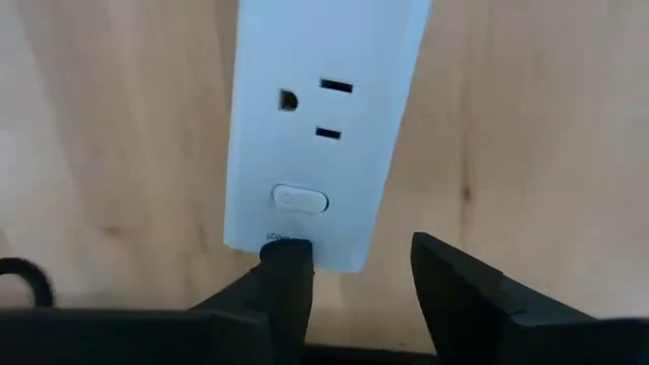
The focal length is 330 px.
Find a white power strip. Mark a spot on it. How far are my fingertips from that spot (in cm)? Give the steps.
Where the fingertips would meet: at (358, 243), depth: about 11.0 cm
White power strip: at (315, 122), depth: about 8.1 cm
Ahead = object depth - fingertip depth = 8.1 - 11.0 = -2.9 cm
Right of the fingertips: about -1.3 cm
Down from the fingertips: about -3.5 cm
Straight-line distance = sqrt(ahead^2 + right^2 + down^2) = sqrt((-2.9)^2 + (-1.3)^2 + (-3.5)^2) = 4.7 cm
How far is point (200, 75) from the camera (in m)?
0.127
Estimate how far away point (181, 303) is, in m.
0.168
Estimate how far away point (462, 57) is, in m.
0.114
